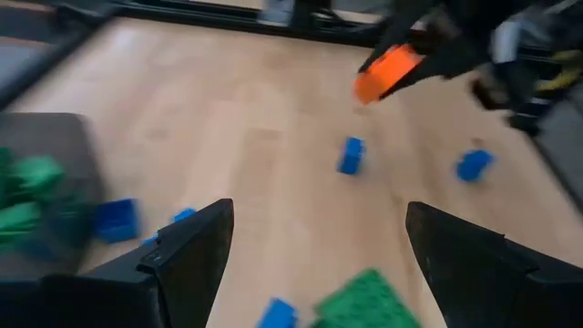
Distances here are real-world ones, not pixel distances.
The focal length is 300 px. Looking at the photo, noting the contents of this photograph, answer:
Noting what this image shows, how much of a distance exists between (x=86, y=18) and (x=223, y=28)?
23.2cm

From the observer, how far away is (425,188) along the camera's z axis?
1.180ft

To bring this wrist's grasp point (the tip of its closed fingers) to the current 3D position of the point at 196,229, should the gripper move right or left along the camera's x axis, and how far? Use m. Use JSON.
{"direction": "left", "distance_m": 0.036}

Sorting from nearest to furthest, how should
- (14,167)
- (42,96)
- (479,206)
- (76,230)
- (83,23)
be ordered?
(76,230) → (14,167) → (479,206) → (42,96) → (83,23)

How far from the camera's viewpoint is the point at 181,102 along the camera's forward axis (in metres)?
0.42

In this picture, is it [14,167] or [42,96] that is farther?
[42,96]

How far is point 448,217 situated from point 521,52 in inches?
28.14

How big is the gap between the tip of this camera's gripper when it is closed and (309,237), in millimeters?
197

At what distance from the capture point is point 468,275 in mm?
76

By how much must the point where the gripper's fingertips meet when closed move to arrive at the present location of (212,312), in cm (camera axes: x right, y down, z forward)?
(-7.7, 10.2, 13.3)

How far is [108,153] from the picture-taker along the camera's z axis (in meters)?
0.34

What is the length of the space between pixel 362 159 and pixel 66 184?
30.9cm

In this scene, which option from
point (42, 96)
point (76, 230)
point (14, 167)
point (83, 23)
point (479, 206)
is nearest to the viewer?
point (76, 230)

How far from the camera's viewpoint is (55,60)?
1.443ft

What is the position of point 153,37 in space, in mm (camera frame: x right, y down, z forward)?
(-255, -235, 533)

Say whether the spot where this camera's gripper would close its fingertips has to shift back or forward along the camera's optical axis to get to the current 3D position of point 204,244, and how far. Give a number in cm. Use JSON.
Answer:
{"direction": "back", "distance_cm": 3.0}

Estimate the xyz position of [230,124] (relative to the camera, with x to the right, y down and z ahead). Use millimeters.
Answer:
(-86, -58, 401)

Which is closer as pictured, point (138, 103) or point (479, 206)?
point (479, 206)

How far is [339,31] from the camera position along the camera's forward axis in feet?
1.92

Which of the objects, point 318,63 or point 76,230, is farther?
point 318,63

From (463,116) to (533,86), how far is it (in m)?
0.25

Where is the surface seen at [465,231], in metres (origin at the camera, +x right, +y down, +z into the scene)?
(0.047, 0.018, 0.080)

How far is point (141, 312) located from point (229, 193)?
0.906 ft

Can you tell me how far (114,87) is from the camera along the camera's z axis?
0.43 metres

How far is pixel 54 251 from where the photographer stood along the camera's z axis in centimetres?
21.8

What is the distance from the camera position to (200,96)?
0.43 m

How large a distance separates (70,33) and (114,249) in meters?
0.42
